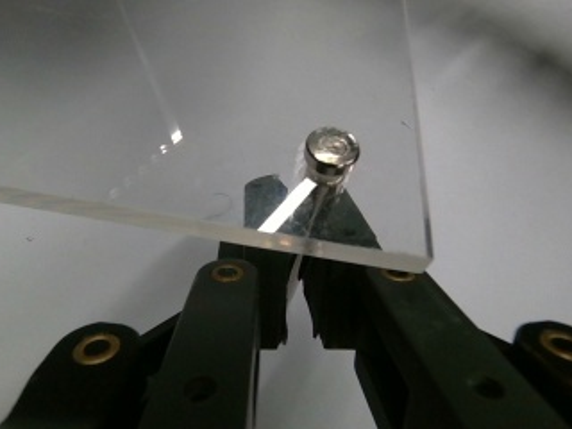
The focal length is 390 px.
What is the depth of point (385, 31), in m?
0.23
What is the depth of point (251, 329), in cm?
5.9
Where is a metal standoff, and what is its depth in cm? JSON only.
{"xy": [331, 147], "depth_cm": 8.7}
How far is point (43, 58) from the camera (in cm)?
14.4
